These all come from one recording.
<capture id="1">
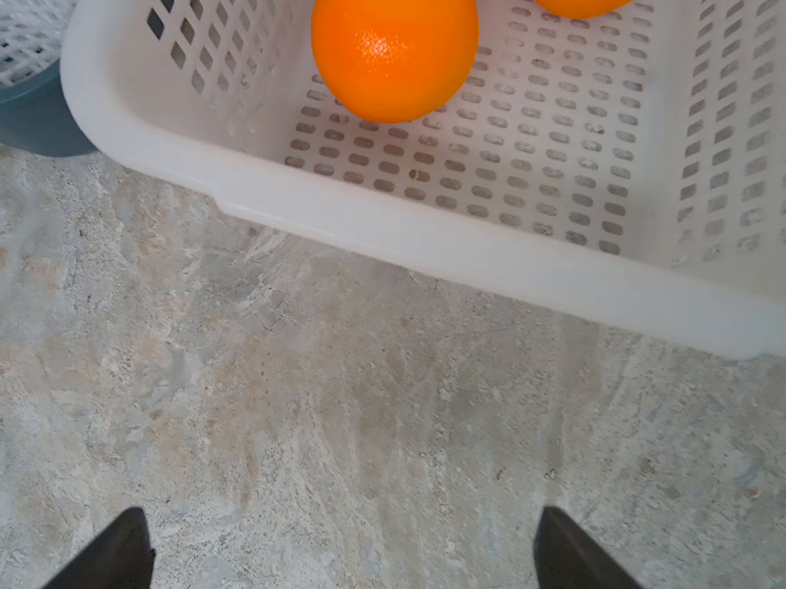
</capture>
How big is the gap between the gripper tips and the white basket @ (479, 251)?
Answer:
0.072 metres
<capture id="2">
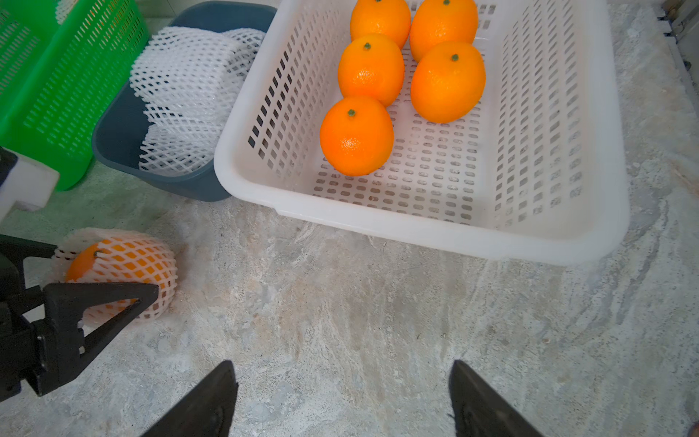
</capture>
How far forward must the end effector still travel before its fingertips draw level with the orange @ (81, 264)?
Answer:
0.125 metres
